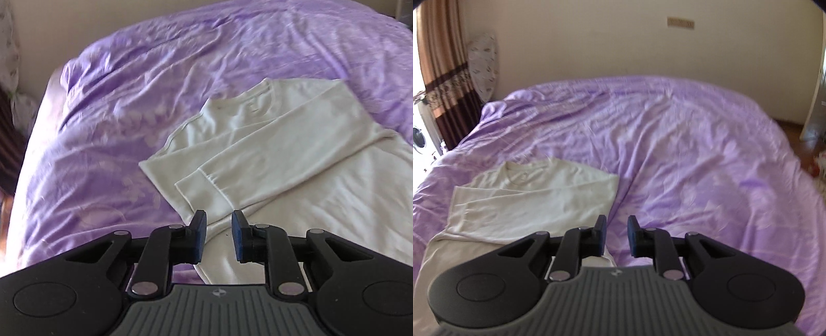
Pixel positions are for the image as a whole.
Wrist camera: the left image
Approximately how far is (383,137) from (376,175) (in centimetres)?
12.4

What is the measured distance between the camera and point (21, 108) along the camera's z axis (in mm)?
1408

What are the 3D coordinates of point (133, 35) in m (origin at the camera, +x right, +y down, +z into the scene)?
(-0.298, -0.526, 0.870)

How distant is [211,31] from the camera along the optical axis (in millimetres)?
834

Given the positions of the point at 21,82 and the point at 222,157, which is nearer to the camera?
the point at 222,157

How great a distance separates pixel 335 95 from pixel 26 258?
74.1 cm

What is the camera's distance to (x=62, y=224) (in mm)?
355

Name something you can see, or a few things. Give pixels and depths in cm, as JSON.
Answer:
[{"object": "bed", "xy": [117, 133], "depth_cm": 50.0}]

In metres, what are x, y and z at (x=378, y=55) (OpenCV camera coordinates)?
(0.543, -0.351, 0.586)

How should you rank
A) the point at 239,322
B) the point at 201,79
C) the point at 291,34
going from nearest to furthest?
the point at 239,322 < the point at 201,79 < the point at 291,34

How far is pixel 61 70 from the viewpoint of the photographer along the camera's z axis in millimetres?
1070

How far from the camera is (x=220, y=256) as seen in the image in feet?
1.059

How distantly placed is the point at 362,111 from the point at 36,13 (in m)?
1.977

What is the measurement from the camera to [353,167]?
0.398 meters

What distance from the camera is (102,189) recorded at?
0.412 m

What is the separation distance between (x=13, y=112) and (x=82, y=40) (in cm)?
73.7

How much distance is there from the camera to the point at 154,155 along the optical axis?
1.585 ft
